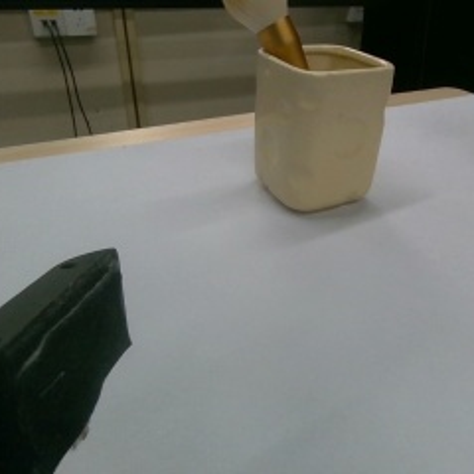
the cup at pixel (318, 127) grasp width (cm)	9.6
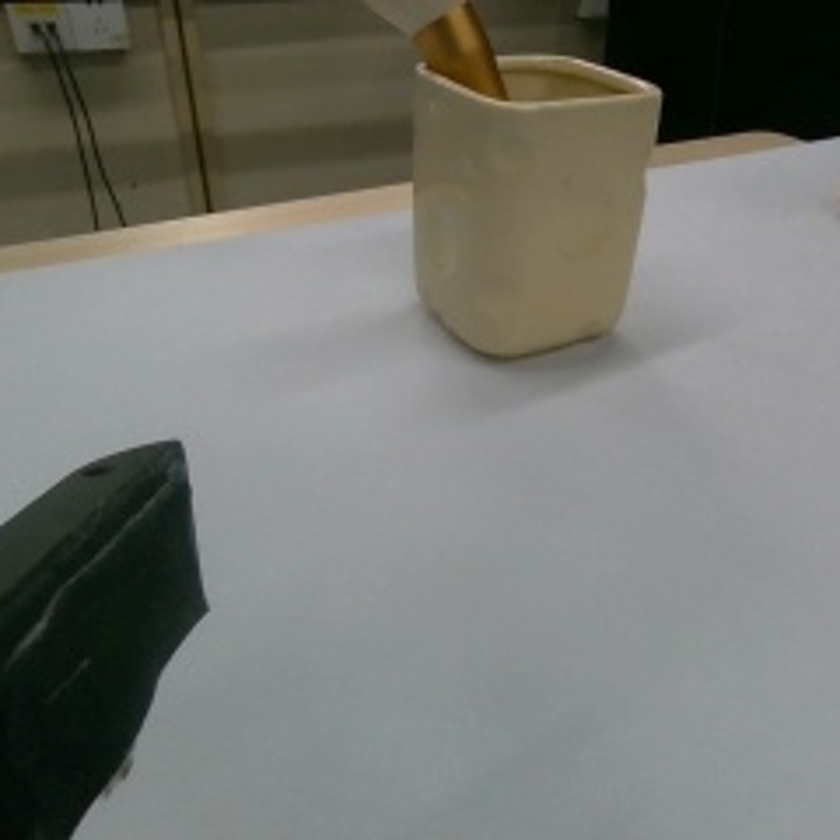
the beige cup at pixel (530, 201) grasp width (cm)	9.6
